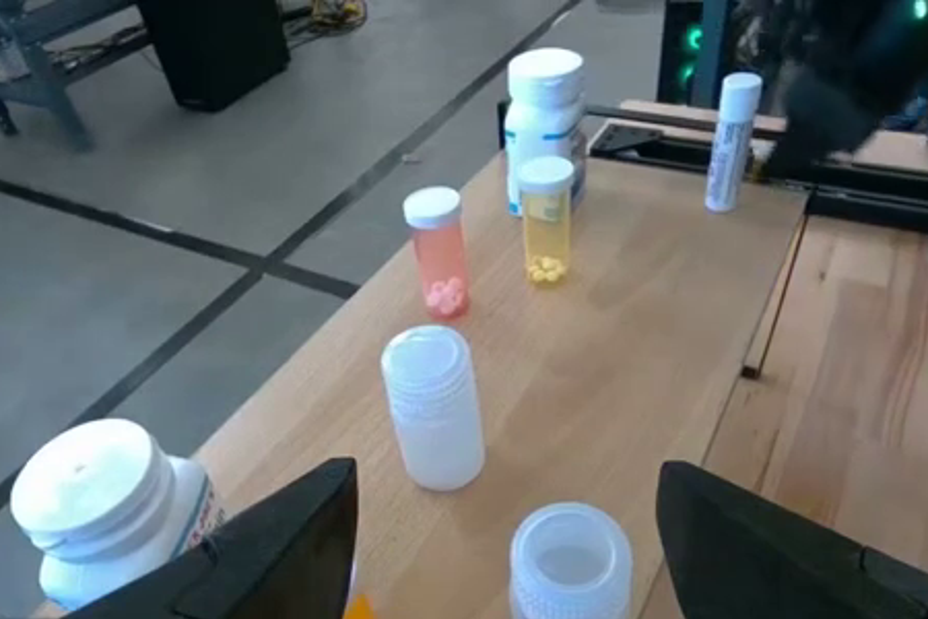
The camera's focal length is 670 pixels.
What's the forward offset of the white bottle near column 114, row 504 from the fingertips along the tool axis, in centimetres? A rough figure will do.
6
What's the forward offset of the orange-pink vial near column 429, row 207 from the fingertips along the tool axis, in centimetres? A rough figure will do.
22
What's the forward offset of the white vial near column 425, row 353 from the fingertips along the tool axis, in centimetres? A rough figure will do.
13
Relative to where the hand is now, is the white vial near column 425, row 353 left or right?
left
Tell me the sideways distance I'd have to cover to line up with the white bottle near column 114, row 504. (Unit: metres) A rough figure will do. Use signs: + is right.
-0.10
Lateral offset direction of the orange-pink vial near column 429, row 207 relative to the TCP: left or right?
left
